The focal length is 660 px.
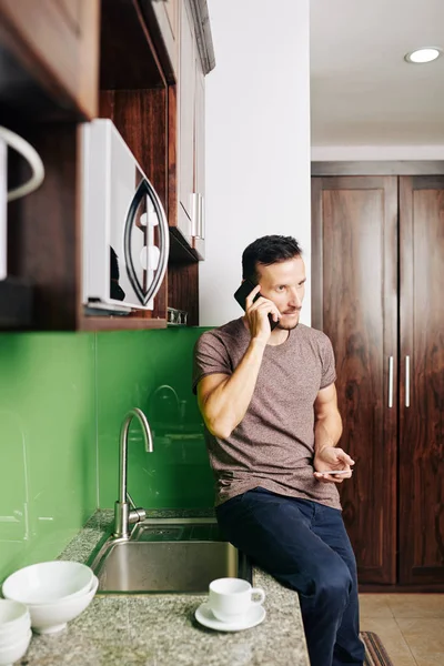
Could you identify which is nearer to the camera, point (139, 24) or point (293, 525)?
point (139, 24)

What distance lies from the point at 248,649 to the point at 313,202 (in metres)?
2.83

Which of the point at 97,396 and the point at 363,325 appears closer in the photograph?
the point at 97,396

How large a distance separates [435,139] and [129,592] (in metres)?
3.31

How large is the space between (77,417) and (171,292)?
21.8 inches

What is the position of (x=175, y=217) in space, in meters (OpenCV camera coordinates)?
(-0.11, -0.28, 1.57)

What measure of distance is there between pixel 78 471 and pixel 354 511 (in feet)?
6.87

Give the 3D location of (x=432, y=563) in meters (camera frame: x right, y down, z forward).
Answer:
(1.17, 1.28, 3.66)

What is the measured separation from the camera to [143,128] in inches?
59.8

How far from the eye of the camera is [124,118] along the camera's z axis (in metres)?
1.51

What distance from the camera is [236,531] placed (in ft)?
5.80

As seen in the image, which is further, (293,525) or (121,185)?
(293,525)

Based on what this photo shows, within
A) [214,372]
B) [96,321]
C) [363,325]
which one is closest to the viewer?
[96,321]

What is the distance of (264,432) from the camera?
197 cm

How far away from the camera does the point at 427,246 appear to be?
3682mm

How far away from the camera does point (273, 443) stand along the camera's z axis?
1959mm

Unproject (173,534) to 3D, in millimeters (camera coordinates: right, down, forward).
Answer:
(-153, 639, 2086)

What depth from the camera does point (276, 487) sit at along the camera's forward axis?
1.90m

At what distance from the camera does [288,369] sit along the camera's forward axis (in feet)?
6.66

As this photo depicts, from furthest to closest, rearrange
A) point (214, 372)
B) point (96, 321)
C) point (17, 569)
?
point (214, 372) > point (17, 569) > point (96, 321)

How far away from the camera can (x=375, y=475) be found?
366 centimetres

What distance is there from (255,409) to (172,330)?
0.51 metres

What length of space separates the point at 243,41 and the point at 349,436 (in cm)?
218
